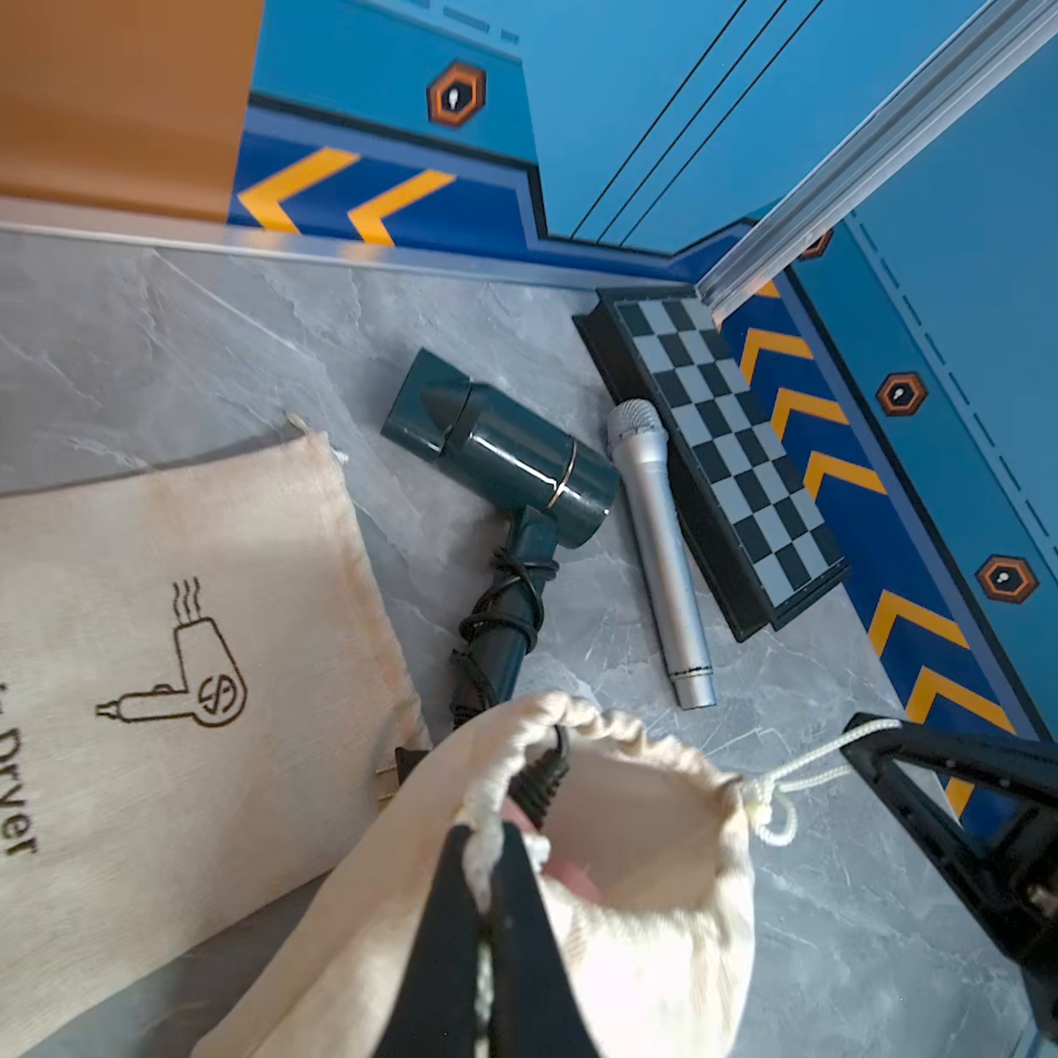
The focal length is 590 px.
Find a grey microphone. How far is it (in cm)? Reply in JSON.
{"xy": [637, 438], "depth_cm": 48.1}
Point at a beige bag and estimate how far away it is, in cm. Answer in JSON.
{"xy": [90, 696], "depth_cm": 26.8}
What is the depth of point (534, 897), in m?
0.076
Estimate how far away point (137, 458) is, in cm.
32.1
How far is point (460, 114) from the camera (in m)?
0.426
